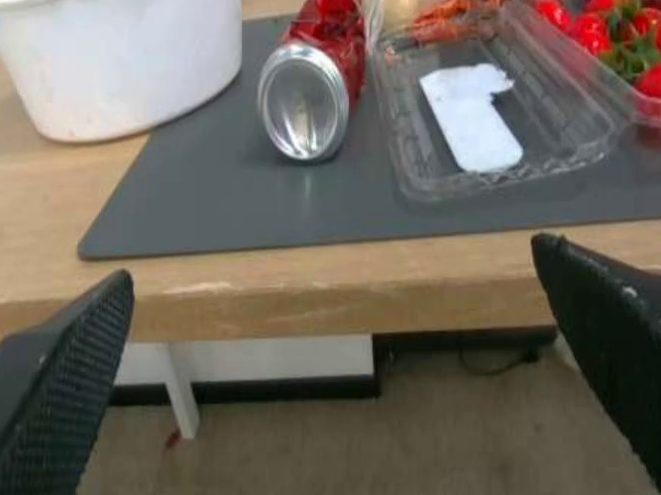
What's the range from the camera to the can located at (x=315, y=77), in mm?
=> 276 millimeters.
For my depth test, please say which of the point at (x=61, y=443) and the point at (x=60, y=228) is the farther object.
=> The point at (x=60, y=228).
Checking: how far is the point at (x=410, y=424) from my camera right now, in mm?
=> 1095 millimeters.
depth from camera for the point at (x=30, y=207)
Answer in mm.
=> 307 millimeters.
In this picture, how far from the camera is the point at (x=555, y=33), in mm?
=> 319 millimeters.
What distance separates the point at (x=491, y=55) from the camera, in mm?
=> 368 millimeters.
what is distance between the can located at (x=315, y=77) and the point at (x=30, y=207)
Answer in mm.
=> 201 millimeters.
